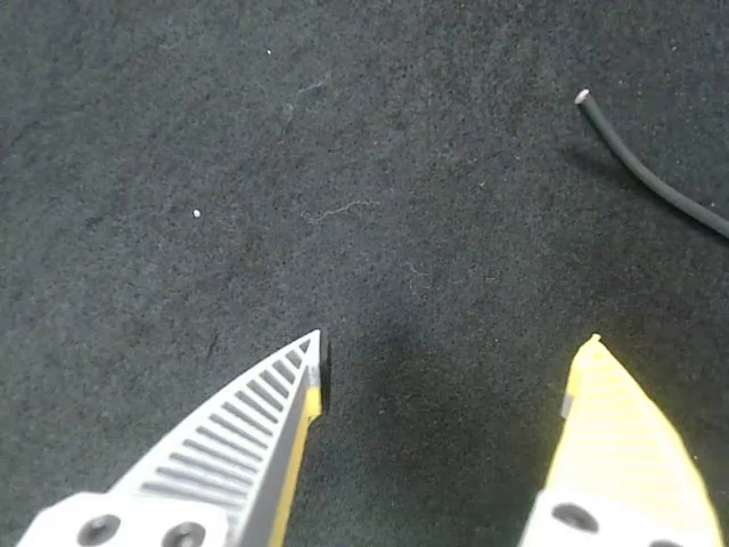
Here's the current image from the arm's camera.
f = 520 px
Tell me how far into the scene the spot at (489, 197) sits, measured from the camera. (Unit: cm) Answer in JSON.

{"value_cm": 16.2}

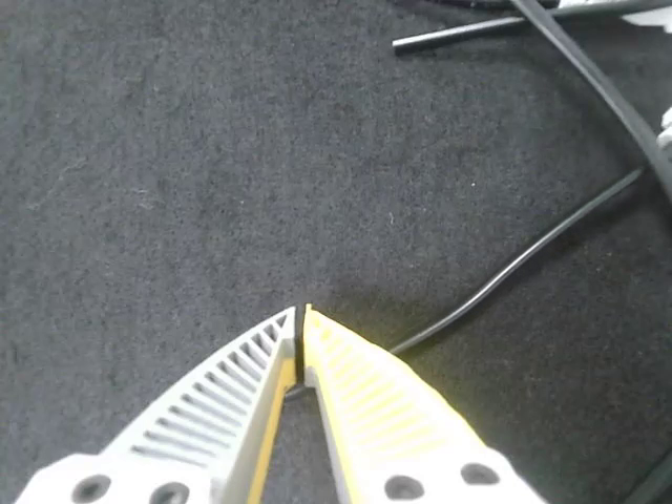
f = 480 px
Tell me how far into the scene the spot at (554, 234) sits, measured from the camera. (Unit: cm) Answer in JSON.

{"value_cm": 13.7}

